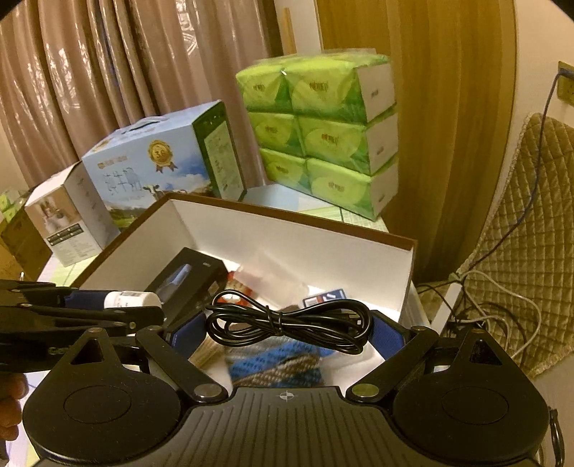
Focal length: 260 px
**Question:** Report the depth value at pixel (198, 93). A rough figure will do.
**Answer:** 106 centimetres

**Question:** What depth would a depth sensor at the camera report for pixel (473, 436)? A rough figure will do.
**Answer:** 3 centimetres

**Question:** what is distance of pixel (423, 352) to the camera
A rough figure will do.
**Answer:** 7 centimetres

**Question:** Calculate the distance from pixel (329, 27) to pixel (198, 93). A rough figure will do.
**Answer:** 93 centimetres

